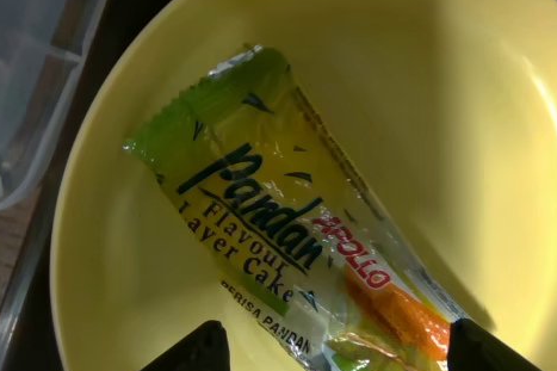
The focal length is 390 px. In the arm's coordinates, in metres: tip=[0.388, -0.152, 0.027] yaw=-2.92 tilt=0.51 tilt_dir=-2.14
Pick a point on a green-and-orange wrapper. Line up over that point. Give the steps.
Green-and-orange wrapper: at (307, 246)
Spot straight below the gripper: (308, 313)
Error right in the picture ~ 0.000 m
Error up in the picture ~ 0.020 m
Picture right, in the arm's axes = (cos(yaw), sin(yaw)) = (cos(-2.92), sin(-2.92)) = (-0.976, -0.220)
Picture up, in the arm's axes = (-sin(yaw), cos(yaw)) = (0.220, -0.976)
Move = error right * picture right + error up * picture up = 0.000 * (-0.976, -0.220) + 0.020 * (0.220, -0.976) = (0.004, -0.020) m
New position = tip + move = (0.388, -0.152) + (0.004, -0.020) = (0.392, -0.172) m
Length of the move = sqrt(0.004**2 + (-0.020)**2) = 0.02040 m
Lined up before moving (within 0.02 m)? 0.02040 >= 0.02, so no
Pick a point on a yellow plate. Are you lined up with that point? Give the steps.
Yellow plate: at (523, 167)
Spot straight below the gripper: (308, 313)
Error right in the picture ~ 0.086 m
Error up in the picture ~ 0.043 m
Picture right, in the arm's axes = (cos(yaw), sin(yaw)) = (cos(-2.92), sin(-2.92)) = (-0.976, -0.220)
Picture up, in the arm's axes = (-sin(yaw), cos(yaw)) = (0.220, -0.976)
Move = error right * picture right + error up * picture up = 0.086 * (-0.976, -0.220) + 0.043 * (0.220, -0.976) = (-0.074, -0.061) m
New position = tip + move = (0.388, -0.152) + (-0.074, -0.061) = (0.314, -0.213) m
Length of the move = sqrt((-0.074)**2 + (-0.061)**2) = 0.096 m
Lined up (within 0.02 m)? 0.096 >= 0.02, so no
